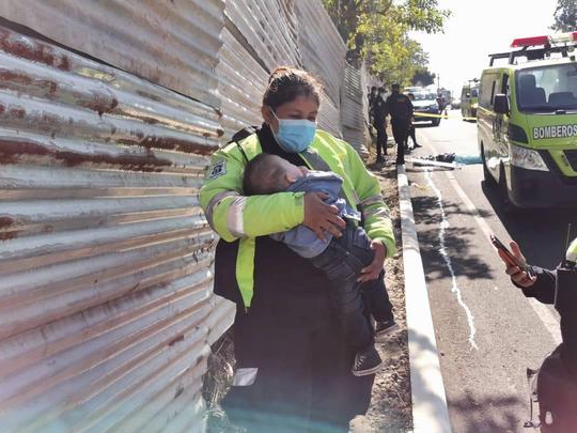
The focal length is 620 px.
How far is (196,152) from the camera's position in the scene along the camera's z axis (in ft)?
9.73

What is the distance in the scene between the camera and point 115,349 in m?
2.08

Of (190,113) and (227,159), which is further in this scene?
(190,113)

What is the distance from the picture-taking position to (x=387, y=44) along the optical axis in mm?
19739

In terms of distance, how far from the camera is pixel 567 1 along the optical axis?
75.0m

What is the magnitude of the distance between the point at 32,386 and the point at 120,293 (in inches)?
20.1

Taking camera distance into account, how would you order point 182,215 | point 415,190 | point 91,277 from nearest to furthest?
1. point 91,277
2. point 182,215
3. point 415,190

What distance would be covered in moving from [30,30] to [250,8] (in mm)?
3430

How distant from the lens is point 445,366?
405 cm

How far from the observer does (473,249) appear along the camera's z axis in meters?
6.85

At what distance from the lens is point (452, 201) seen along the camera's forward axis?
9.80m

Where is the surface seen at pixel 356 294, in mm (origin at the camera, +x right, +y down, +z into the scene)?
(227, 261, 2077)

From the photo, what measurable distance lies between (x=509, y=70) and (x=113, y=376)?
24.8 ft

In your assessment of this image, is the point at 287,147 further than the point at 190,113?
No

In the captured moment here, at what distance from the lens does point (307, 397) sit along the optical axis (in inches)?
82.4

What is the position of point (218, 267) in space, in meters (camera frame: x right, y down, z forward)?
(-0.23, 0.17, 2.09)

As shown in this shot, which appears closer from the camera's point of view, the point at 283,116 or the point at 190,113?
the point at 283,116

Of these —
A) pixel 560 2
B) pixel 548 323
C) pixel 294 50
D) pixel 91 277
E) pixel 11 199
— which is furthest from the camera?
pixel 560 2

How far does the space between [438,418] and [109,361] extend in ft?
5.99

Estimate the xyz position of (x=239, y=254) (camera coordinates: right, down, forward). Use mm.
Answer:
(-155, 123, 2013)

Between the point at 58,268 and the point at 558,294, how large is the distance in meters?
1.63

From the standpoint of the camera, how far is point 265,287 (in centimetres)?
203

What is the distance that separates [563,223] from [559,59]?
93.5 inches
